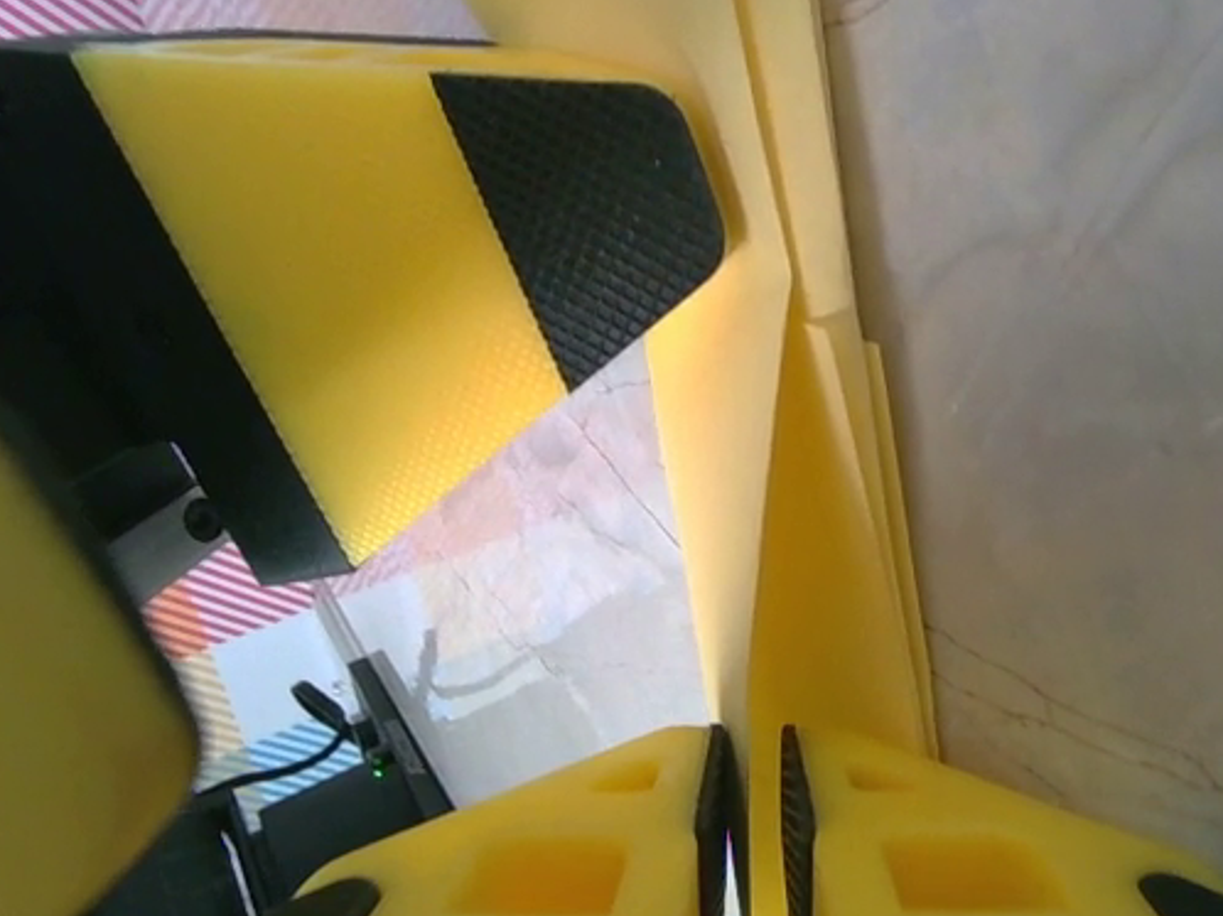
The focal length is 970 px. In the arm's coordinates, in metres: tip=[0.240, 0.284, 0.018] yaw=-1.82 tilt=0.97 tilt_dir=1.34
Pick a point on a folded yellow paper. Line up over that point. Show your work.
Folded yellow paper: at (814, 531)
Spot straight below the gripper: (755, 775)
Error right in the image ≈ 0.000 m
Error up in the image ≈ 0.027 m
Image right, in the arm's axes = (cos(yaw), sin(yaw)) = (cos(-1.82), sin(-1.82)) = (-0.247, -0.969)
Image up, in the arm's axes = (-sin(yaw), cos(yaw)) = (0.969, -0.247)
Move = error right × image right + error up × image up = 0.000 × (-0.247, -0.969) + 0.027 × (0.969, -0.247) = (0.026, -0.007) m
Target = tip + move = (0.240, 0.284) + (0.026, -0.007) = (0.266, 0.277) m
Distance to move = √(0.026² + (-0.007)²) = 0.027 m
Lined up before moving (within 0.02 m)? 0.027 ≥ 0.02, so no
